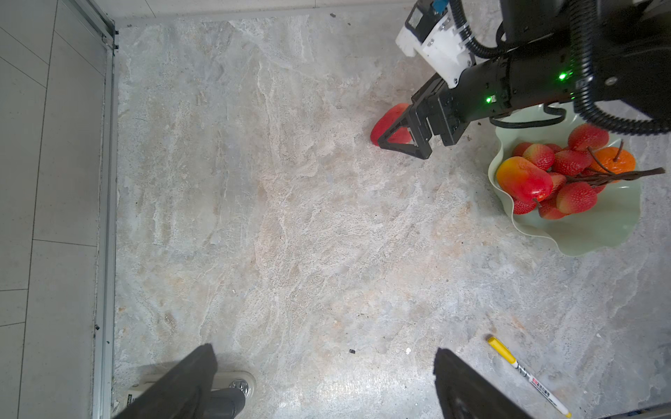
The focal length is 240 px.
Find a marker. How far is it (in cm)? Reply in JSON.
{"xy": [492, 341], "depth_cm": 35.1}
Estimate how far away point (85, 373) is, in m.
0.335
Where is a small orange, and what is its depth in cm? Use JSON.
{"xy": [602, 154], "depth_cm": 35.4}
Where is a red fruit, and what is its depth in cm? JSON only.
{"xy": [576, 197], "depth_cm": 33.7}
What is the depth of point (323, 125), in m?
0.392
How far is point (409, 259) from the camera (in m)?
0.366
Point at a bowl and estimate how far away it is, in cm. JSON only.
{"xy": [590, 230], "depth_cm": 35.7}
